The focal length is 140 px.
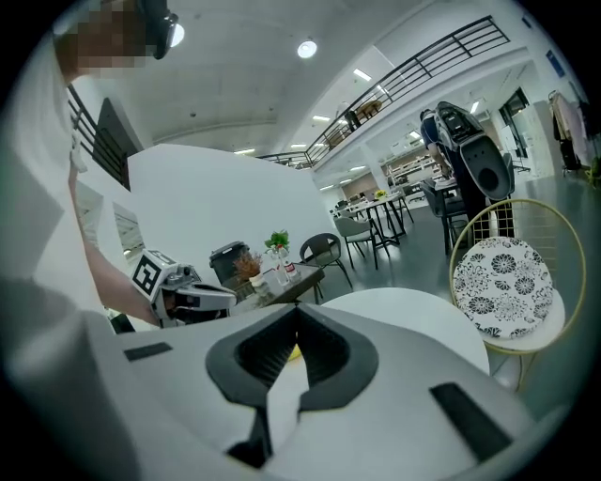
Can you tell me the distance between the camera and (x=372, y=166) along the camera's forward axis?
3.850 meters

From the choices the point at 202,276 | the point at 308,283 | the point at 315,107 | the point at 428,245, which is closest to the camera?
the point at 308,283

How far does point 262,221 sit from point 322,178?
3664 millimetres

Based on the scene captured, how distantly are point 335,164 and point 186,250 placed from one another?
5.121m

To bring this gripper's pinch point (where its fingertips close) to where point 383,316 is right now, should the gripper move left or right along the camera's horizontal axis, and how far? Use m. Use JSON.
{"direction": "right", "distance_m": 0.233}

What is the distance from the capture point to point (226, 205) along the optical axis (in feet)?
8.147

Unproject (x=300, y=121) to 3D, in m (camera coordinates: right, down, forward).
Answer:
(0.038, -4.417, 4.591)

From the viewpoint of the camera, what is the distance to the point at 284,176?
3.325m

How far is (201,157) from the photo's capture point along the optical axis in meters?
2.359

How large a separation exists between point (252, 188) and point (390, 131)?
13.359 feet

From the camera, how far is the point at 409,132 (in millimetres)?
2955

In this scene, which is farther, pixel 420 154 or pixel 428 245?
pixel 420 154

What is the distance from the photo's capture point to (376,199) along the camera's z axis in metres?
2.207

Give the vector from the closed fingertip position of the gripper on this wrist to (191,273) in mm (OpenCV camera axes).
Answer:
(-219, 25, 141)

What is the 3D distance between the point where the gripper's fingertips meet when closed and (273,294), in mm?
764

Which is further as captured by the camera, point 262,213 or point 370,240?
point 262,213

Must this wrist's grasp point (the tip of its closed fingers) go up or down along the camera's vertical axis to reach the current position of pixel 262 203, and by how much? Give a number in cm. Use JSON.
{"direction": "up", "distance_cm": 74.3}

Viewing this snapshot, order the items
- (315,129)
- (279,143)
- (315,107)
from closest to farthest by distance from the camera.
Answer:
(315,107) → (315,129) → (279,143)

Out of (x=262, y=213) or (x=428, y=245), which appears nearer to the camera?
(x=428, y=245)

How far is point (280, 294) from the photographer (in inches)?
30.20

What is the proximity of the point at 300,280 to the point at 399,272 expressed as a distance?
1.328m

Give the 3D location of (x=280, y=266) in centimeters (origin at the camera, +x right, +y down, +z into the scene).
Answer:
(-12.5, 19.0, 88.4)

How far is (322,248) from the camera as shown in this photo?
208.6 cm

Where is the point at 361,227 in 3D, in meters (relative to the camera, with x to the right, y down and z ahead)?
(0.771, -0.110, 1.709)

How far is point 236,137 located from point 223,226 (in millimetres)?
4671

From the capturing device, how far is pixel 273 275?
1.149m

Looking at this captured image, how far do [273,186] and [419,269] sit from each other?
3.040 meters
